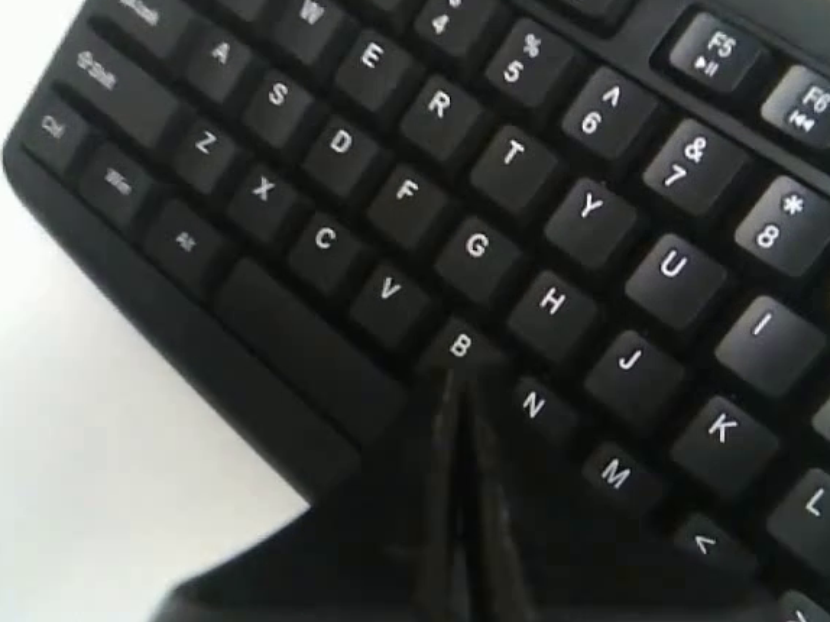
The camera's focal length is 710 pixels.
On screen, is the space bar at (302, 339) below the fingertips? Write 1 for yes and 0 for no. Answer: 0.
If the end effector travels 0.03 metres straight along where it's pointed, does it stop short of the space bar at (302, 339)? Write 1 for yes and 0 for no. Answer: 1
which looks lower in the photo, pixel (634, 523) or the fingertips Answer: Pixel (634, 523).
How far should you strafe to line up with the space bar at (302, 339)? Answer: 3.5 centimetres left.
